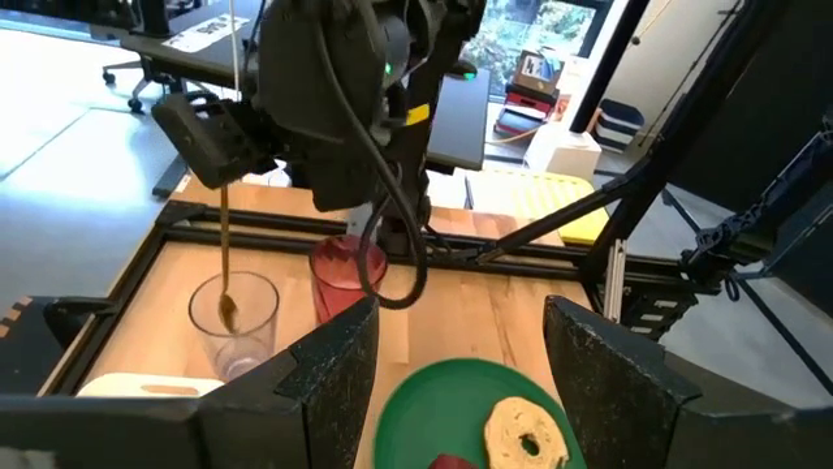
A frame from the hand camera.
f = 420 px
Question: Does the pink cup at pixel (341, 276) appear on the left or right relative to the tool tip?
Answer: left

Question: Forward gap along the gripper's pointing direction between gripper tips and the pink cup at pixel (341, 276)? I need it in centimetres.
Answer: around 33.7 cm

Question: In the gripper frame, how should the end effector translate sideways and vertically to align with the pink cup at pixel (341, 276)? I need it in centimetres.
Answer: left: 10.0 cm, down: 14.7 cm

